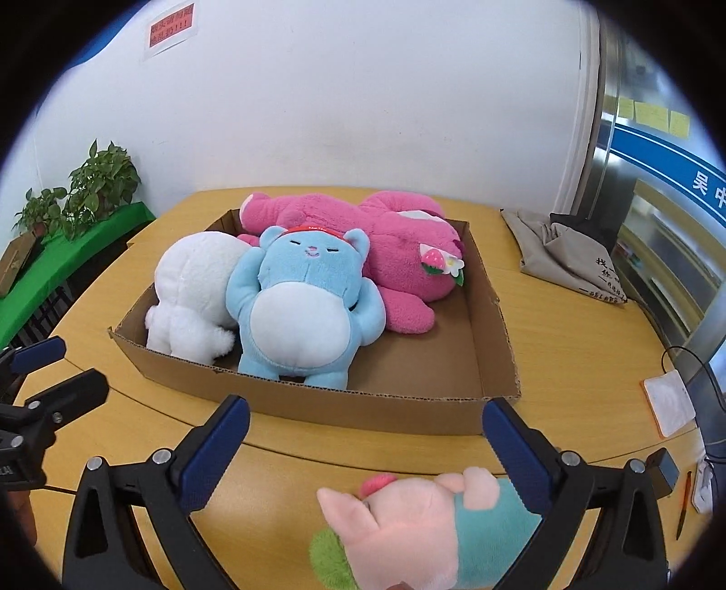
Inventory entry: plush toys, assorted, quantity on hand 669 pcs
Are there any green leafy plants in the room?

Yes, there are leafy plants on the left side.

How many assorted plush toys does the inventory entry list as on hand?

The entry lists 669 pcs on hand.

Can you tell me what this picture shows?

A gripper's jaws are near a light pink and teal plush on a wooden table, with a cardboard box of white, blue and bright pink plush toys behind it.

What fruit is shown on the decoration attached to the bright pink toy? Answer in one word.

Strawberry

Need depth of the point at [217, 176] from the camera. No need to be exact.

832 mm

